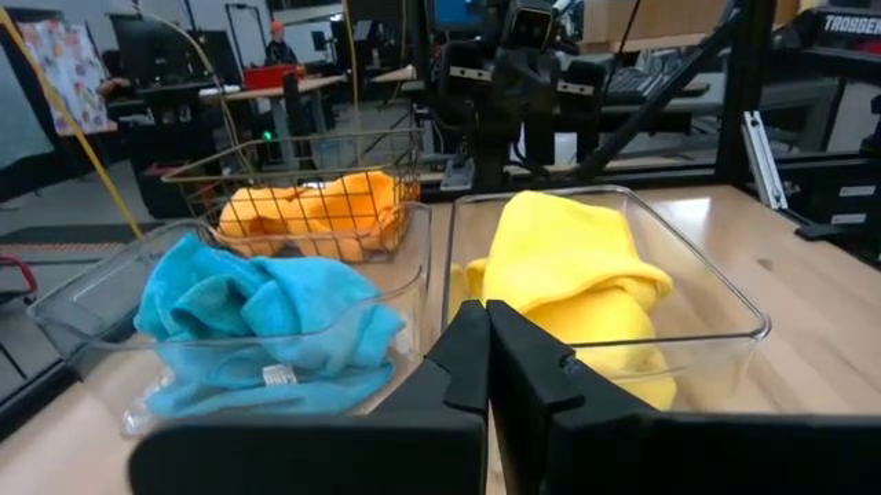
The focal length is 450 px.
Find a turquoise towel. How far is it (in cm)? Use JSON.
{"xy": [267, 303], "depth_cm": 33.1}
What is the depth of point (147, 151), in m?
3.828
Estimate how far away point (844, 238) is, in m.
0.480
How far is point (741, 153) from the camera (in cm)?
64.6
